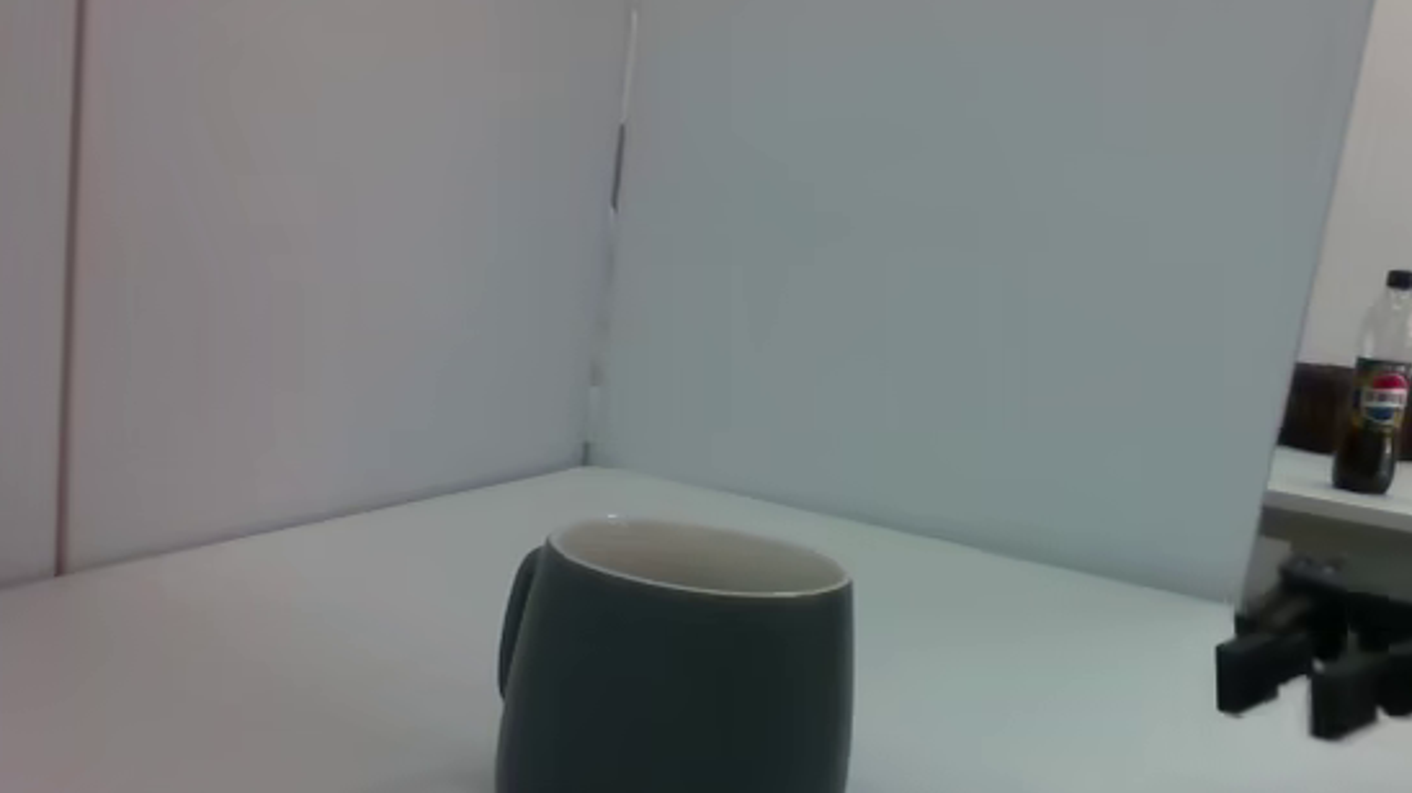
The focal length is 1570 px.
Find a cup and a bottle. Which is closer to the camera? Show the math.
Cup: at (676, 729), depth ≈ 38.1 cm
Bottle: at (1377, 415), depth ≈ 167.8 cm
Depths: 38.1 < 167.8
Answer: cup
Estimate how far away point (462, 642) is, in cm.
59.3
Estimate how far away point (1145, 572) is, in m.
0.867
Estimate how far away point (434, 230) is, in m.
0.772
